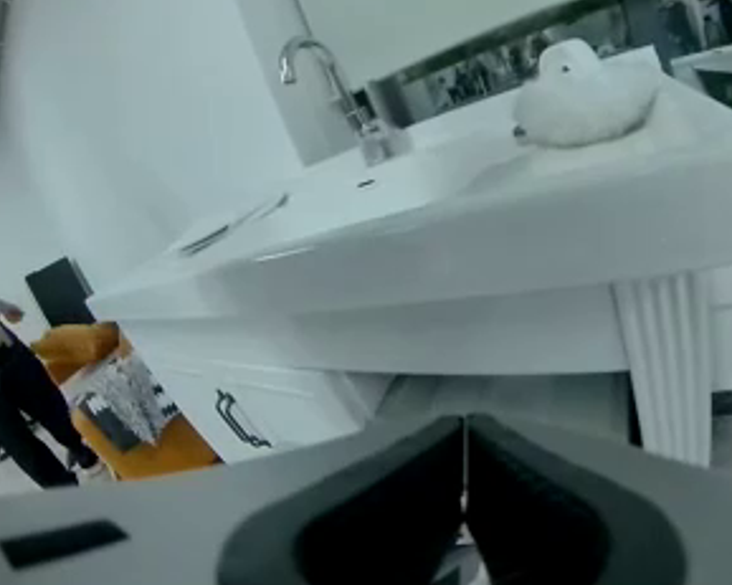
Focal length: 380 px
Query: What's the distance to point (500, 383) from the camera position in metres? Tell me briefly.
Result: Maybe 0.391 m.
Query: Say the depth of point (246, 153). I need it in metres. Tell me briefly.
Result: That's 0.982 m.
Query: Quick one: point (667, 97) or point (540, 203), which is farther out from the camera? Tell me briefly.
Result: Farther: point (667, 97)
Query: Estimate the distance between the camera and point (523, 277). I need it in metres. Tell me briefly.
Result: About 0.163 m from the camera.
Query: Say the depth of point (614, 140). I need it in metres. Tell me briefly.
Result: About 0.241 m from the camera.
Query: For this image, determine the depth of point (614, 1). I need it in metres. Tell me briefly.
Result: 0.503 m or so.
